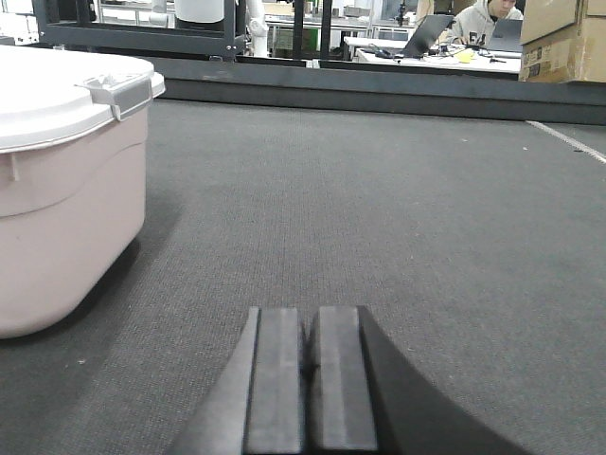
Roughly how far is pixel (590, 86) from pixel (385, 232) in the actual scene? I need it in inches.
About 31.0 in apart.
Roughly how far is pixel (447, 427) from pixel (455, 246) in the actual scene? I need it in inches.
About 16.3 in apart.
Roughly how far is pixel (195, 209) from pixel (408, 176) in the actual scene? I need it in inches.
About 11.7 in apart.
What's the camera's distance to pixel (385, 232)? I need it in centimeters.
Roughly 48.4 cm.
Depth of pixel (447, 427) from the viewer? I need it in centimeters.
Close to 6.9 cm.
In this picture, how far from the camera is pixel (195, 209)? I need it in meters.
Somewhere near 0.508 m.
